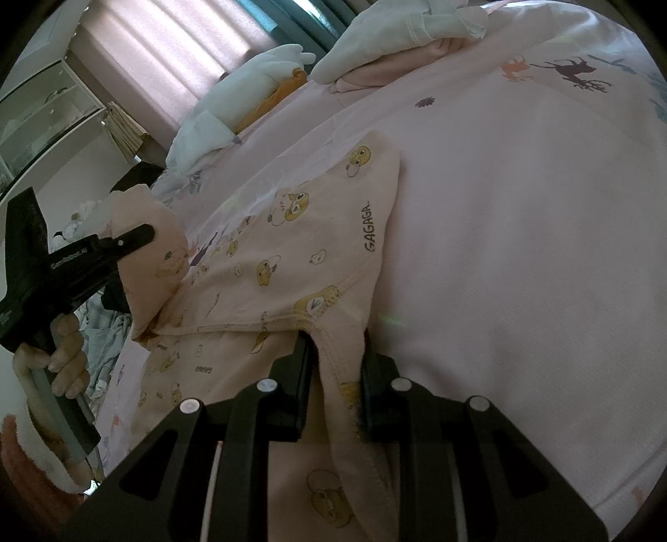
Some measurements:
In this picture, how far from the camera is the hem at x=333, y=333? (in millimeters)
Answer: Around 98 mm.
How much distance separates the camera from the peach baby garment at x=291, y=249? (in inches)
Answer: Approximately 7 in.
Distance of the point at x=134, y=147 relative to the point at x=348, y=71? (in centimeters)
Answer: I get 151 cm.
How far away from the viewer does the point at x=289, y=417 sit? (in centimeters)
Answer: The camera is 7 cm from the point at x=289, y=417.
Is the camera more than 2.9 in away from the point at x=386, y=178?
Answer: Yes
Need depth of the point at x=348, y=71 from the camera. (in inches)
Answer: Its depth is about 12 in.
